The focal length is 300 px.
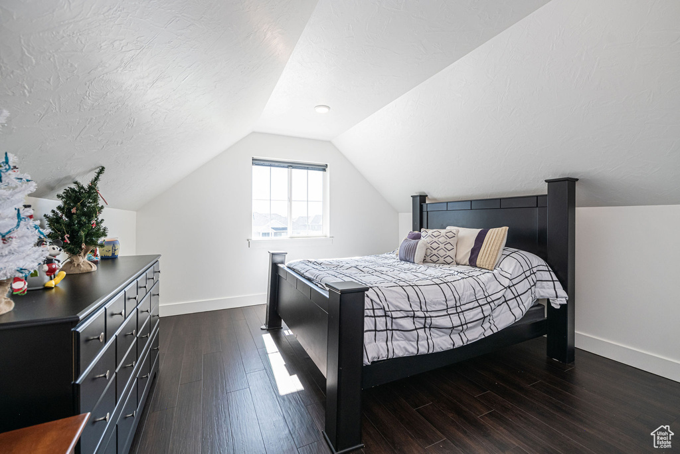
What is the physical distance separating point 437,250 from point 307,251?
80.2 inches

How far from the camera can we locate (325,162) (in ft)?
15.0

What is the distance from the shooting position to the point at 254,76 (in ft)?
6.75

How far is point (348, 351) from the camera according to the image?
160cm

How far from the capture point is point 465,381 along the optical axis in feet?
7.38

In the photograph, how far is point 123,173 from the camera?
6.91ft

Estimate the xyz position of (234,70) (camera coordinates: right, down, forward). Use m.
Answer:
(-0.63, -0.92, 1.79)

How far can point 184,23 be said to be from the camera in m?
1.14

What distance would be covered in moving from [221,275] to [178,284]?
50cm

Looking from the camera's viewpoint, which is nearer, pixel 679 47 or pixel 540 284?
pixel 679 47

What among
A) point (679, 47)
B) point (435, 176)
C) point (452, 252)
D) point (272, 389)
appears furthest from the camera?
point (435, 176)

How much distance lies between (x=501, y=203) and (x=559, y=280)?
38.8 inches

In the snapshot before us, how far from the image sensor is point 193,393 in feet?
6.73

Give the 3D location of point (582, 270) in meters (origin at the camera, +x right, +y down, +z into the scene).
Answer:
(2.28, 0.41, 2.85)

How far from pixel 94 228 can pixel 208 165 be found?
2372 mm

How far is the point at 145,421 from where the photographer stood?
1752 millimetres

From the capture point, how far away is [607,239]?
2686 millimetres

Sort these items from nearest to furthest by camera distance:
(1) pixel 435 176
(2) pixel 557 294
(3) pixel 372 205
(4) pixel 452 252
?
(2) pixel 557 294 → (4) pixel 452 252 → (1) pixel 435 176 → (3) pixel 372 205

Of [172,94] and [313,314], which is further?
[313,314]

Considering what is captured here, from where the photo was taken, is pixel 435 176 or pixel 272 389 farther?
pixel 435 176

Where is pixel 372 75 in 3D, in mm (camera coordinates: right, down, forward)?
(261, -1226, 2455)

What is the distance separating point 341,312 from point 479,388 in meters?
1.32

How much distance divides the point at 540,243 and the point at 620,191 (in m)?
0.72
